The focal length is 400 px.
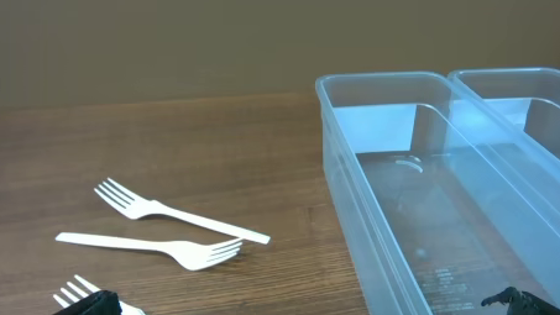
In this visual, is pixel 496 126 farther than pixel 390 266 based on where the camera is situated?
Yes

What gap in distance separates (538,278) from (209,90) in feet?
1.552

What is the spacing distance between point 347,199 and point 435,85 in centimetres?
17.7

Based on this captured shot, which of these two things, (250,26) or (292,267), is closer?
(292,267)

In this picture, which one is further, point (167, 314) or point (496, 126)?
point (496, 126)

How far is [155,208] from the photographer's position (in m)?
0.381

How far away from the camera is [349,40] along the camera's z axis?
1.906ft

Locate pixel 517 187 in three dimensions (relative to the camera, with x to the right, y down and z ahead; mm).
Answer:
(188, 23, 300)

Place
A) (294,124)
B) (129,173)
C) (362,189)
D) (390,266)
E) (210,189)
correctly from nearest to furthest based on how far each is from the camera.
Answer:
(390,266)
(362,189)
(210,189)
(129,173)
(294,124)

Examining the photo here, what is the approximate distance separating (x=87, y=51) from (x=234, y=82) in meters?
0.193

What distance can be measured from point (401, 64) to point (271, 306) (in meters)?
0.455

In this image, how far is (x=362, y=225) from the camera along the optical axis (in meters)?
0.254

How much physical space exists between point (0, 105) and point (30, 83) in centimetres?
5.6

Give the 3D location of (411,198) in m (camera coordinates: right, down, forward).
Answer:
(0.128, 0.040, 0.379)

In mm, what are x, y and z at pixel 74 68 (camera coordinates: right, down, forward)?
(-272, -118, 564)

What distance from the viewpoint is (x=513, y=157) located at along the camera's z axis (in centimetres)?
29.9

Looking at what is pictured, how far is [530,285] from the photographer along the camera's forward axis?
0.930 ft

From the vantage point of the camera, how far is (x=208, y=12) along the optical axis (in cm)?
54.2

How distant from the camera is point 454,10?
57.3 centimetres

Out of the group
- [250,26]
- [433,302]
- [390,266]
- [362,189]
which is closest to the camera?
[390,266]

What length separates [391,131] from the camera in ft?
1.388

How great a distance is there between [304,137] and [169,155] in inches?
6.18

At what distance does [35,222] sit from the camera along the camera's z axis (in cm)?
37.8
